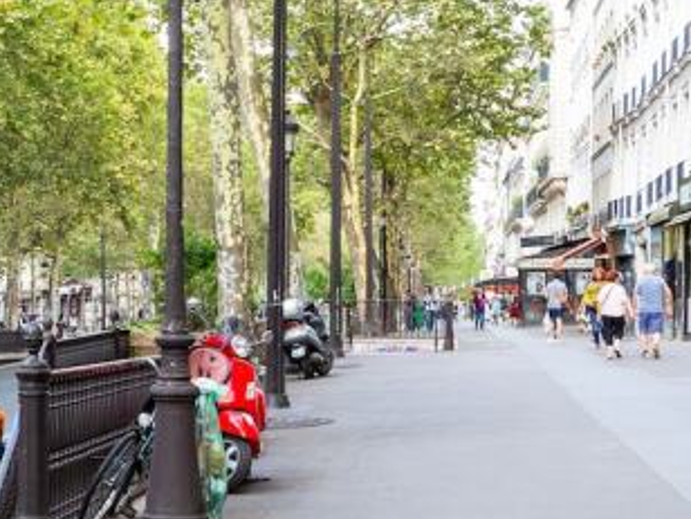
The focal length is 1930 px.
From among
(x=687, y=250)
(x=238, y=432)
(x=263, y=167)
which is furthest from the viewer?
(x=687, y=250)

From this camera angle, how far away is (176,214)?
437 inches

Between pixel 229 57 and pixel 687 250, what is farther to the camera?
pixel 687 250

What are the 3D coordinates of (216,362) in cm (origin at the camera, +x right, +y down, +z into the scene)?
(-90, 72, 1354)

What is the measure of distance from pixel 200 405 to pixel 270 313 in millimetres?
11219

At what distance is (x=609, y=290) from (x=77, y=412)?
23.3m

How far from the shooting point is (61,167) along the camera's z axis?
6448 centimetres

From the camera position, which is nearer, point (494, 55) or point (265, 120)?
point (265, 120)

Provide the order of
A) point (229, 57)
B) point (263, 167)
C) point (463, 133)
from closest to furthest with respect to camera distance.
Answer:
1. point (229, 57)
2. point (263, 167)
3. point (463, 133)

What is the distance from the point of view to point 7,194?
214 feet

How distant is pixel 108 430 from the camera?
39.9 feet

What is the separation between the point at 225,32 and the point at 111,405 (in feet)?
40.8

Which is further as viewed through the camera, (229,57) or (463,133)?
(463,133)

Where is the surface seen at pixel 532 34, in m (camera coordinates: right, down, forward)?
(5.46, -6.54, 56.15)

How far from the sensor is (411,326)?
199 ft

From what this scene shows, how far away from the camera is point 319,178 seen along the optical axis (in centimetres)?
6916

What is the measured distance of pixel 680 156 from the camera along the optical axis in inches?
1984

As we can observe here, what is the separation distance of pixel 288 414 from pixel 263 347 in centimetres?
410

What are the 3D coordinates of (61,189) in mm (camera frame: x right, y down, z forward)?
(-9693, -2376, 65933)

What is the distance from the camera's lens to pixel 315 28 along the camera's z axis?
175 ft

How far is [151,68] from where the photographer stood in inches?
2792

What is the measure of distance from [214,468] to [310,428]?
8.52 m

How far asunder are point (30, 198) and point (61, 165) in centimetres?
766
